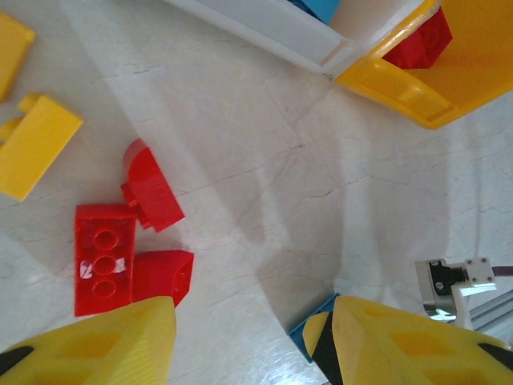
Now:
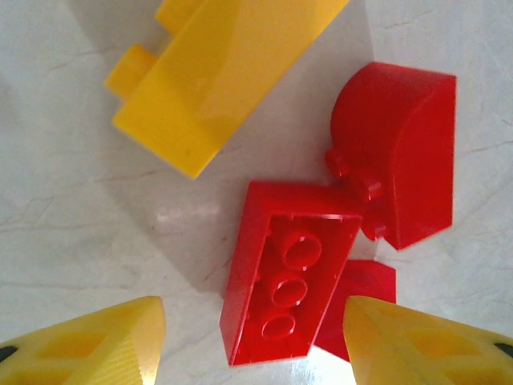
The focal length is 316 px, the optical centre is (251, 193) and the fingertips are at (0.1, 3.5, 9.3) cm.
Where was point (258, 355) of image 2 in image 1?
[96, 309]
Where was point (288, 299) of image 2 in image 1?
[105, 270]
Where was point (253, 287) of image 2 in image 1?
[78, 263]
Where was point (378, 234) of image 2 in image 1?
[148, 225]
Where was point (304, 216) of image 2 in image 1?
[99, 218]
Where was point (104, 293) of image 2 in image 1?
out of view
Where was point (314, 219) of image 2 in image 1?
[106, 220]
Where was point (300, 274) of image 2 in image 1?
[109, 253]
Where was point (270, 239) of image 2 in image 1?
[82, 233]
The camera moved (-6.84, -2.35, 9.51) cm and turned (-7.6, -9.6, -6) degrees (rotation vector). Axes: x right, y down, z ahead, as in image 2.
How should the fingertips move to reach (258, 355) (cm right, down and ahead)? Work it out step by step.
Same point in image 1: (96, 309)
Lens distortion: small
Without the rotation = (96, 309) rotated by (7.6, 9.6, 6) degrees = (153, 245)
Parallax in y = 245 − 355 = -110 px
Pixels from centre = 245 − 193 = 52 px
Depth = (focal length × move down − pixels from centre × move ahead) ÷ parallax = (316 × (-2.35) − 52 × 9.51) ÷ (-110) = (-742.6 − 494.52) ÷ (-110) = -1237.12 ÷ (-110) = 11.2 cm
Right of the camera = (x − centre x) × depth ÷ focal length = (258 − 251) × 11.2 ÷ 316 = 0.2 cm
Down from the camera = (y − centre y) × depth ÷ focal length = (355 − 193) × 11.2 ÷ 316 = 5.7 cm
Offset = (right, down, depth) − fingertips = (0.2, 5.7, 11.2) − (0.1, 3.5, 9.3) = (0.1, 2.2, 1.9) cm
Would closing now pinch that exact spot? no
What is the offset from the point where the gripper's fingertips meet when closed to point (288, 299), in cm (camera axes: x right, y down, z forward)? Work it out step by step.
Same point in image 1: (105, 270)
Lens distortion: small
Without the rotation = (105, 270) rotated by (7.6, 9.6, 6) degrees = (163, 212)
Parallax in x = 163 − 288 = -125 px
Pixels from centre = 163 − 251 = -88 px
Depth = (focal length × move right − pixels from centre × move ahead) ÷ parallax = (316 × (-6.84) − (-88) × 9.51) ÷ (-125) = (-2161.44 − (-836.88)) ÷ (-125) = -1324.56 ÷ (-125) = 10.6 cm
Right of the camera = (x − centre x) × depth ÷ focal length = (288 − 251) × 10.6 ÷ 316 = 1.2 cm
Down from the camera = (y − centre y) × depth ÷ focal length = (299 − 193) × 10.6 ÷ 316 = 3.6 cm
Offset = (right, down, depth) − fingertips = (1.2, 3.6, 10.6) − (0.1, 3.5, 9.3) = (1.1, 0.1, 1.3) cm
Would closing now pinch that exact spot? maybe
